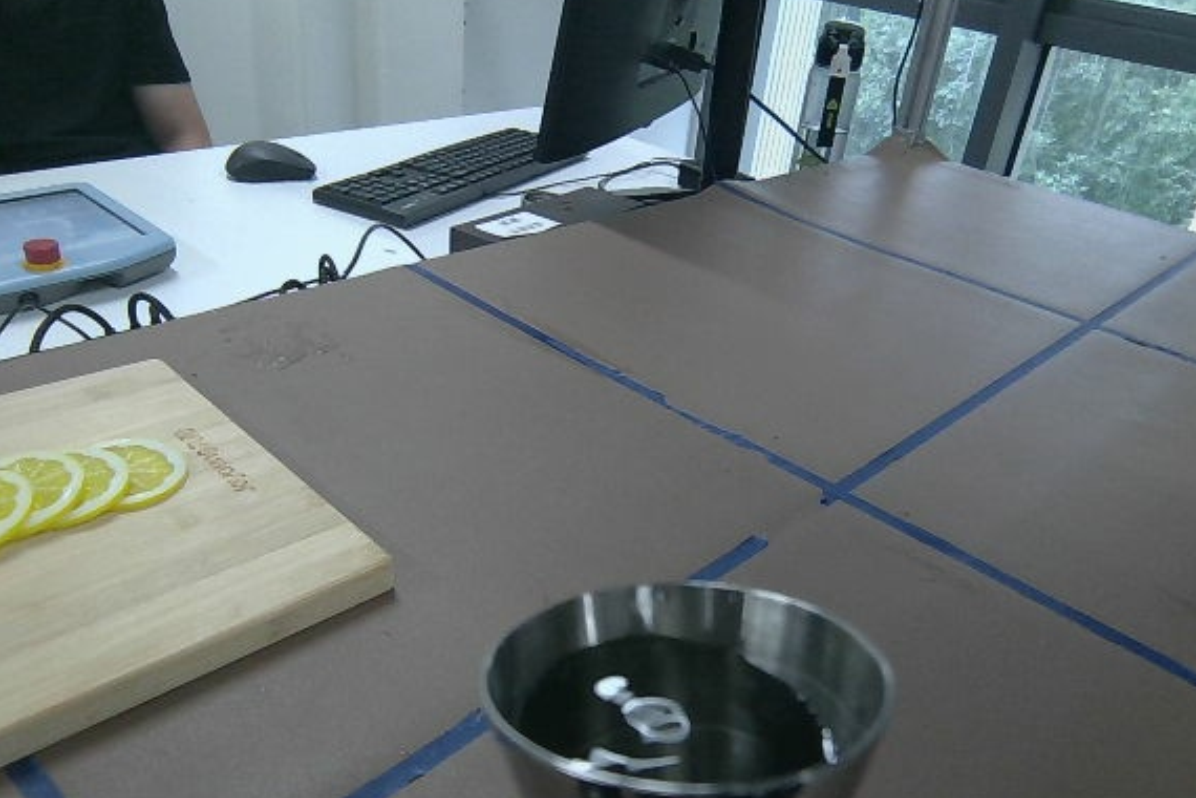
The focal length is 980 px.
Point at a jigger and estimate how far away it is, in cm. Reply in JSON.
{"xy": [691, 729], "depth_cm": 14.4}
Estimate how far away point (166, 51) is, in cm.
138.0
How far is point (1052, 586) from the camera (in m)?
0.49
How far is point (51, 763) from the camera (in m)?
0.34
